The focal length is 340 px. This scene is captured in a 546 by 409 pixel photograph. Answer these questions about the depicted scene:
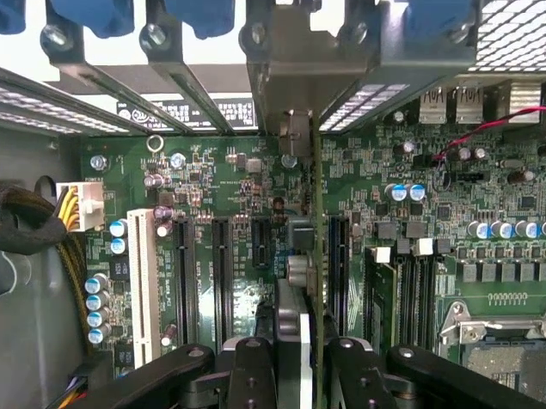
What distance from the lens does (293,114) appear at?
0.118 meters

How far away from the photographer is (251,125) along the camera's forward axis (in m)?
0.159

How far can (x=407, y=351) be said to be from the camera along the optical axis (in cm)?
9.8

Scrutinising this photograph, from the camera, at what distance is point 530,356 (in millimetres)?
186

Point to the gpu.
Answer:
(315, 249)

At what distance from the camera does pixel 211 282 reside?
0.594 ft

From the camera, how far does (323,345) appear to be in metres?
0.110

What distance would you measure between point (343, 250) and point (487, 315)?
9.2 cm

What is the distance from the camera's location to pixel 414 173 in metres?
0.180

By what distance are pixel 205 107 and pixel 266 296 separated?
0.108 metres

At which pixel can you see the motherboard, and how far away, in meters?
(479, 196), 0.181 meters

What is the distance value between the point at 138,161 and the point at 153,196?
2.0 cm

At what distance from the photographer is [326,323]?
12.4 cm

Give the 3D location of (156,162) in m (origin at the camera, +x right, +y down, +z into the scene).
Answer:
(-0.061, -0.022, 0.177)

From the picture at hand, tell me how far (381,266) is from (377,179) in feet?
0.153

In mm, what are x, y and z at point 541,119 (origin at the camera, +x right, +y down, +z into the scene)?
(121, -39, 152)

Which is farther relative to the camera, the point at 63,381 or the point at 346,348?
the point at 63,381

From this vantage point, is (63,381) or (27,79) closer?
(27,79)

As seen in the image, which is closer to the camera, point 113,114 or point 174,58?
point 174,58
